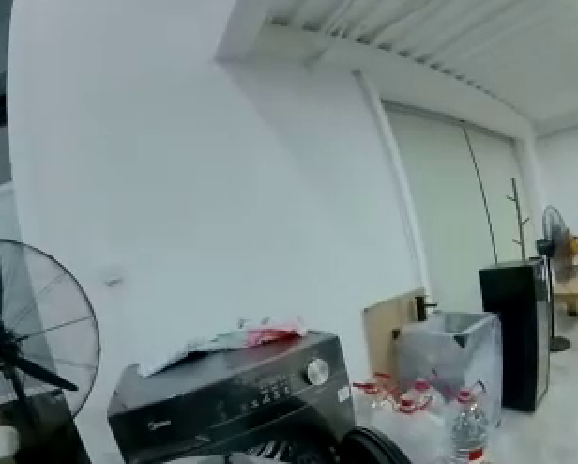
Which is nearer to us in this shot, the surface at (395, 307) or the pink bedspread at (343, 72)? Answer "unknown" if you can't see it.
unknown
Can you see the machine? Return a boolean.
true
